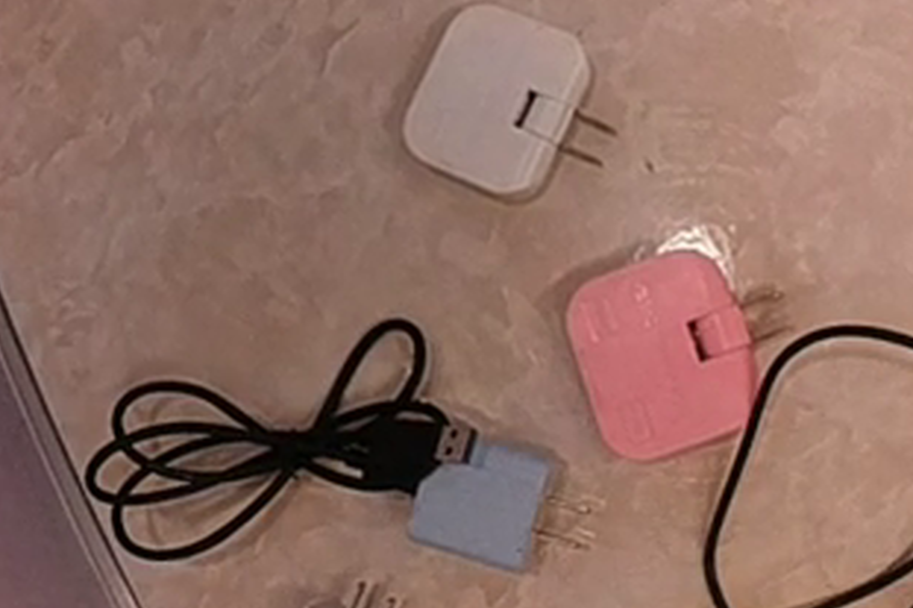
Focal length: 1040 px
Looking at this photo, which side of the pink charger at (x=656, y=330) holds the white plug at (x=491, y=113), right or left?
Left.
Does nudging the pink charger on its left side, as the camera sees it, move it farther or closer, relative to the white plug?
Farther.
